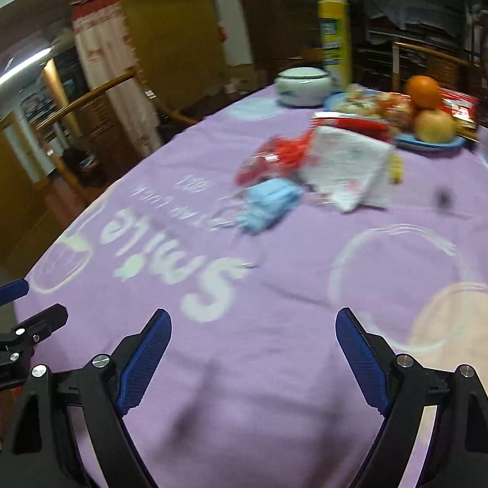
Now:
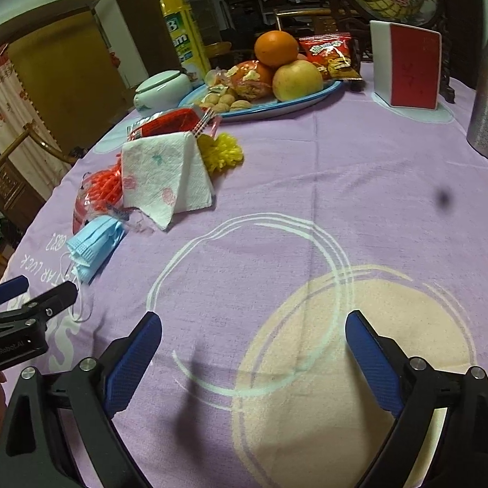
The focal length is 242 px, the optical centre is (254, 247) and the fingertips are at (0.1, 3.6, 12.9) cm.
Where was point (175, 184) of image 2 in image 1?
[364, 180]
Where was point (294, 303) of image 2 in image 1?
[445, 294]
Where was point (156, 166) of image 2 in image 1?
[350, 158]
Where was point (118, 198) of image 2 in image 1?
[294, 169]
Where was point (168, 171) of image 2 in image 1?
[361, 168]
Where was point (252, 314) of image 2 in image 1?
[420, 295]
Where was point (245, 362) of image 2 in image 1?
[415, 327]
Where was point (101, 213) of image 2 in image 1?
[282, 176]
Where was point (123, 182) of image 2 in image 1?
[305, 157]
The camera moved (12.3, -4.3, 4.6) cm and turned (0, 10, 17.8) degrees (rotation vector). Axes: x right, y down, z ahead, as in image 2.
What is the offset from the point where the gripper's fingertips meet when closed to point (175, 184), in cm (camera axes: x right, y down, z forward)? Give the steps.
Same point in image 1: (364, 180)
Lens distortion: too large to triangulate
Depth: about 20.7 cm
Right of the camera: about -7.2 cm
Down from the camera: about -5.7 cm
From the fingertips = (right, down, depth) - fingertips = (-7.2, -5.7, 20.7) - (0.1, 3.6, 12.9) = (-7.3, -9.3, 7.8) cm
Between the fingers? no
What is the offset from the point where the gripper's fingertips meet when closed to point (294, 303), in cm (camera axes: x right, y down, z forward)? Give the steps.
Same point in image 1: (445, 294)
Lens distortion: too large to triangulate
Depth: about 15.1 cm
Right of the camera = (x - centre x) * depth / focal length = (294 - 254) * 15.1 / 242 = 2.5 cm
Down from the camera = (y - centre y) * depth / focal length = (303 - 247) * 15.1 / 242 = 3.5 cm
From the fingertips = (right, down, depth) - fingertips = (2.5, 3.5, 15.1) - (0.1, 3.6, 12.9) = (2.4, -0.1, 2.2) cm
Between the fingers? no
